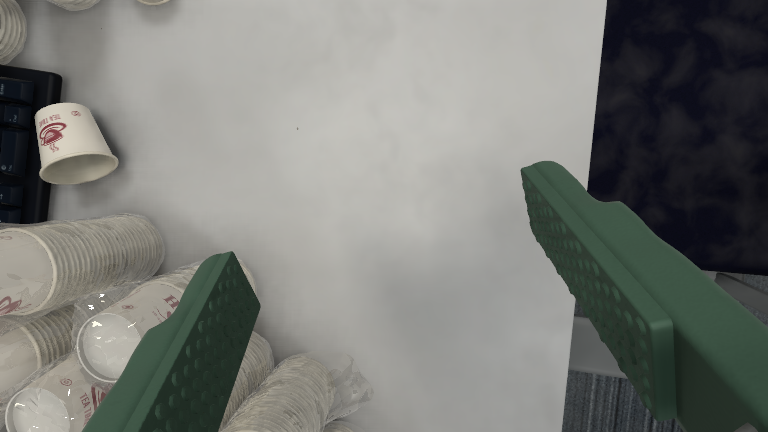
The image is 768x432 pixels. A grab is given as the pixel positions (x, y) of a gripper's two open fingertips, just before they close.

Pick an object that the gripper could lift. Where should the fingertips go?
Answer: [[30, 169], [115, 118]]

